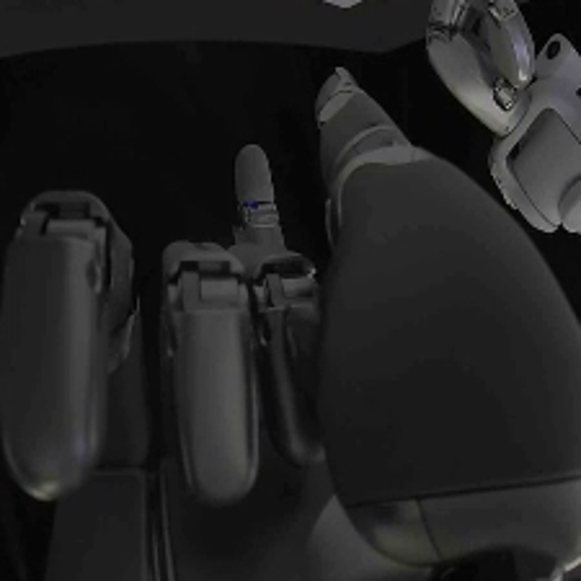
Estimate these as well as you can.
In this photo, of the spot at pixel x=233, y=24 and the spot at pixel x=47, y=11, the more distant one is the spot at pixel x=233, y=24.
From where the picture was taken, the spot at pixel x=303, y=1 is about 33.5 centimetres away.
The vector from the spot at pixel x=122, y=29 to the spot at pixel x=73, y=45 has a length of 4.8 centimetres.
In this photo, of the spot at pixel x=414, y=11 and the spot at pixel x=73, y=45, the one closer to the camera is the spot at pixel x=73, y=45.
Seen from the camera, the spot at pixel x=122, y=29 lies at a depth of 26.1 centimetres.
The Euclidean distance from the spot at pixel x=233, y=24 to the spot at pixel x=303, y=1 measures 8.4 centimetres.
